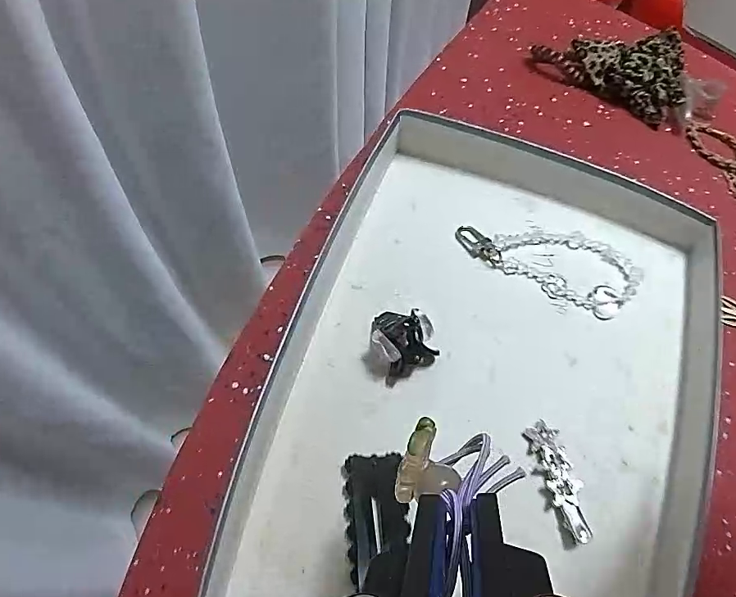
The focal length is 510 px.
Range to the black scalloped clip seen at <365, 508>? ~21.1 cm.
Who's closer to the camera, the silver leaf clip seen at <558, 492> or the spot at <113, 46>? The silver leaf clip seen at <558, 492>.
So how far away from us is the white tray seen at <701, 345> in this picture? ~23.3 cm.
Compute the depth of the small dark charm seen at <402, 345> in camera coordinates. ~23.4 cm.
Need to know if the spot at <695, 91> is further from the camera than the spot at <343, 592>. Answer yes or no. Yes.
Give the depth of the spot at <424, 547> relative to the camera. ~9.4 cm.
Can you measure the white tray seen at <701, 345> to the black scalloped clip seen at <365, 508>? ~19.9 cm.
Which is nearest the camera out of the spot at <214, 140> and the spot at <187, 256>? The spot at <214, 140>.
